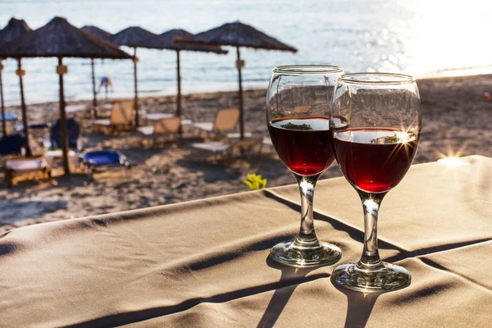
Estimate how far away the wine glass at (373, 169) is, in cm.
101.2
